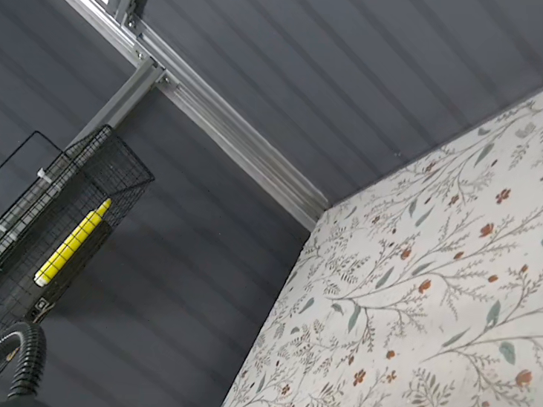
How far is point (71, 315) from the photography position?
0.674 metres

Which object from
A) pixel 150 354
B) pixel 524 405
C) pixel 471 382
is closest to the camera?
pixel 524 405

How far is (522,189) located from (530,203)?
29 mm

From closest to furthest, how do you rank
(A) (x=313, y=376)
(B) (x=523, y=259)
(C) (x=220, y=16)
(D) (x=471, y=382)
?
1. (D) (x=471, y=382)
2. (B) (x=523, y=259)
3. (A) (x=313, y=376)
4. (C) (x=220, y=16)

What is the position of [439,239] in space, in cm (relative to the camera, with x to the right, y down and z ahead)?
(17.3, 3.8, 52.3)

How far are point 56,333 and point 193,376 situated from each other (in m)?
0.204

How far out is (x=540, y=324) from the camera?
347mm

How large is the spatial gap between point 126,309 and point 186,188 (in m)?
0.214

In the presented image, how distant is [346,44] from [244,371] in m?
0.446

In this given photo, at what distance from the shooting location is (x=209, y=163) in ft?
2.843

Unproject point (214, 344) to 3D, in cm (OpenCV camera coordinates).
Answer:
(-9.2, 21.0, 76.2)

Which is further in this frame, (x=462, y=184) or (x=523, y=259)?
(x=462, y=184)

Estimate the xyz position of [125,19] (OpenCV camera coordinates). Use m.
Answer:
(-0.236, -0.271, 0.828)

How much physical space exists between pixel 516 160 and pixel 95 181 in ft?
1.811

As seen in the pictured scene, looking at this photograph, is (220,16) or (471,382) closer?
(471,382)

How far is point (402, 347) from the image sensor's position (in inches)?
17.71

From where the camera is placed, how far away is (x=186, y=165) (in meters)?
0.843

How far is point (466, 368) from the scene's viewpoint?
14.64 inches

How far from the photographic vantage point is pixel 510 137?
0.549 meters

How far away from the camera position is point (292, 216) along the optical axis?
0.919 meters

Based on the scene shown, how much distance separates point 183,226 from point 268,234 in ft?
0.517

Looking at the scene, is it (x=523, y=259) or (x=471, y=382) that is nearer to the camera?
(x=471, y=382)

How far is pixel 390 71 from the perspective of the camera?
2.271ft
